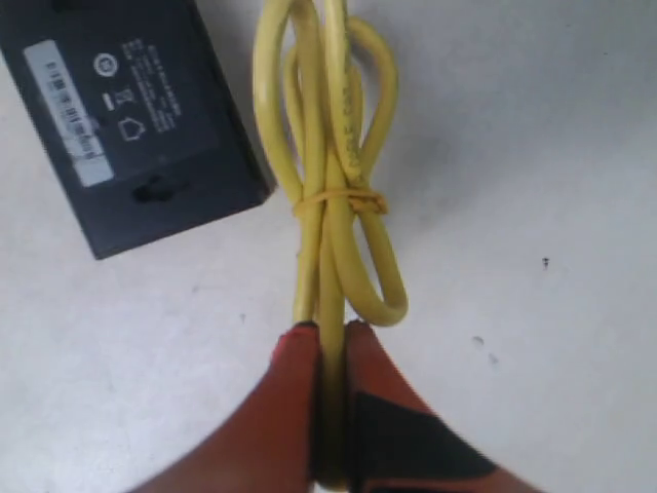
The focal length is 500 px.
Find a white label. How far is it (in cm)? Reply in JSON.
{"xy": [68, 113], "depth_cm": 14.0}
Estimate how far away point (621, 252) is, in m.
0.174
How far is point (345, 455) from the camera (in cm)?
8.5
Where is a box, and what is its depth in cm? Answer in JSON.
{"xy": [154, 134], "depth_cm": 14.1}
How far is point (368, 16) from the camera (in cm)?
16.1
